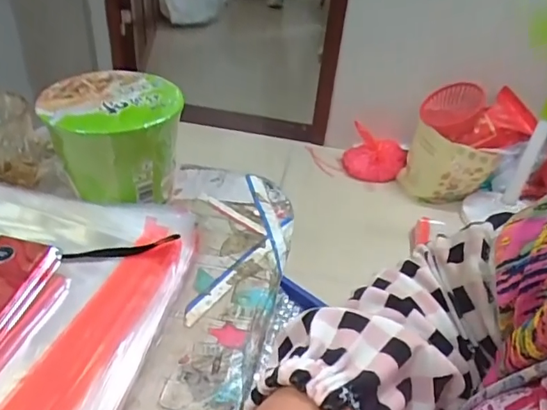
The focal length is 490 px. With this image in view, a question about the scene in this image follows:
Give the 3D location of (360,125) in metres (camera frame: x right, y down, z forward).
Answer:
(0.381, -0.347, 2.135)

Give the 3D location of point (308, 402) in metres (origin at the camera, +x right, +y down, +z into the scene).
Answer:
(0.016, 0.088, 0.219)

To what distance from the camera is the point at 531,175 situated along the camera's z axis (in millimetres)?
1859

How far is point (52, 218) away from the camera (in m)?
0.457

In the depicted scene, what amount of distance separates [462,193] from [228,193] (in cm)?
148.9

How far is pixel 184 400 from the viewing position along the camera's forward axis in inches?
13.59

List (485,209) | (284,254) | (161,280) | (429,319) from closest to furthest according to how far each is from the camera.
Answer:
(429,319) < (161,280) < (284,254) < (485,209)

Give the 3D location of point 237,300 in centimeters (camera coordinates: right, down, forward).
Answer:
(-3.1, 8.2, 42.2)

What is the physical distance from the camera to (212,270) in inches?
17.75

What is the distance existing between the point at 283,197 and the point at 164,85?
0.568 ft

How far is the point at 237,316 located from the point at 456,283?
0.188 meters

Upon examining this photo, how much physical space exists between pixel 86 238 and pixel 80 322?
3.84 inches

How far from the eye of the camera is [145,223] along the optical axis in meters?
0.438

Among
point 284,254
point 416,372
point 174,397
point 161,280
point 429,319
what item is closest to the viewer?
point 416,372

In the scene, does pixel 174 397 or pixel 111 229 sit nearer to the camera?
pixel 174 397

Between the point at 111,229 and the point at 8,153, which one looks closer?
the point at 111,229

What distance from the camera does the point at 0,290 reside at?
0.358m

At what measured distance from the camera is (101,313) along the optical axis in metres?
0.380

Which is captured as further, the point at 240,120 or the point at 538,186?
the point at 240,120

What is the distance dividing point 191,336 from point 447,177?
5.100 ft

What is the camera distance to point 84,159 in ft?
1.504

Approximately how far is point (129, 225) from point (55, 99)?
15.2 cm

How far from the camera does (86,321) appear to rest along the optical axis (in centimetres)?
37.2
